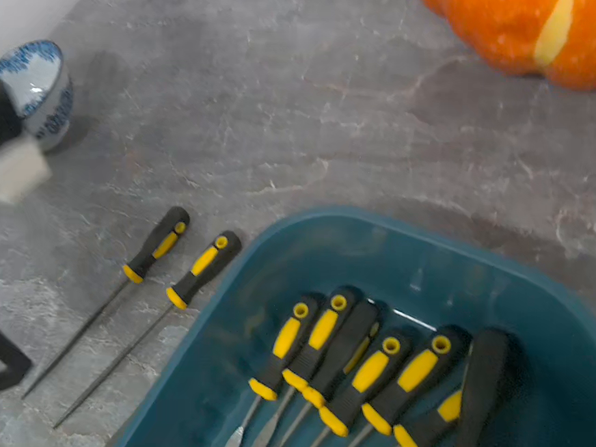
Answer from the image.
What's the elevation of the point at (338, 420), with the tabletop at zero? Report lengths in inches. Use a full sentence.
The point at (338, 420) is 0.6 inches above the tabletop.
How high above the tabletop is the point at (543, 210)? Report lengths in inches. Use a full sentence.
Relative to the tabletop, the height of the point at (543, 210) is 0.0 inches.
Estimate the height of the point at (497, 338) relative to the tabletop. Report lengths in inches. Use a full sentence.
Relative to the tabletop, the height of the point at (497, 338) is 1.2 inches.
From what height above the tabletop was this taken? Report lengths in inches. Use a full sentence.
The camera is 10.0 inches above the tabletop.
